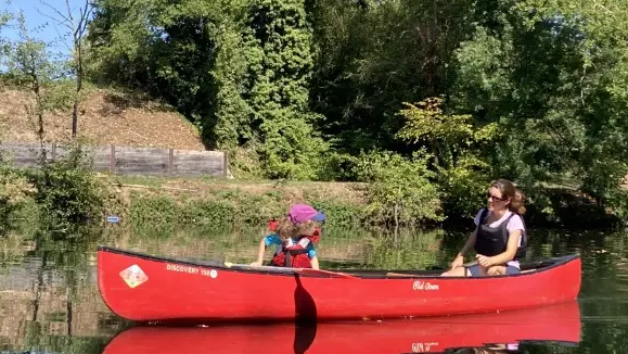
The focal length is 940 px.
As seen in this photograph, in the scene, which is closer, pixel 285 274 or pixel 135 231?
pixel 285 274

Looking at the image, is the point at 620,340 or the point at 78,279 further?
the point at 78,279

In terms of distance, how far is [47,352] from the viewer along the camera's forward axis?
30.8 ft

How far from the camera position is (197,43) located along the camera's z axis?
120ft

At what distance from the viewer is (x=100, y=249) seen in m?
10.6

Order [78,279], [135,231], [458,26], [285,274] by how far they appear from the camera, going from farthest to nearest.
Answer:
[458,26] > [135,231] > [78,279] > [285,274]

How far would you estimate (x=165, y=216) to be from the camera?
27.5 metres

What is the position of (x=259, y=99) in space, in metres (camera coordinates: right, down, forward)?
(-1.95, -2.76, 33.65)

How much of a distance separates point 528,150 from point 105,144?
13542mm

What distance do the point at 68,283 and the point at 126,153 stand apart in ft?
51.0

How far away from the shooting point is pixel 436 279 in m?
11.6

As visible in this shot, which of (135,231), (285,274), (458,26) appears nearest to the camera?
(285,274)

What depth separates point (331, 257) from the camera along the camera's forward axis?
19.8 m

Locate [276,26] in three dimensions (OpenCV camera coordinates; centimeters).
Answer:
(-139, -539, 3398)

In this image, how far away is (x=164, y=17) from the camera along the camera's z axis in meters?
34.6

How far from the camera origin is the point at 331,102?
37.1 meters

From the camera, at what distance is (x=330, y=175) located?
3307 cm

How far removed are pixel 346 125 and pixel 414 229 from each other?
26.7 ft

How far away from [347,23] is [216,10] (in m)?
5.91

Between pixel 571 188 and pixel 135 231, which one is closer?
pixel 135 231

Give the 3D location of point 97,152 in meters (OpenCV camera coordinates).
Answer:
(-6.88, -0.77, 29.41)

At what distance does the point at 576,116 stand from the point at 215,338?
19174mm

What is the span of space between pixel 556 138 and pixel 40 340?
2066 centimetres
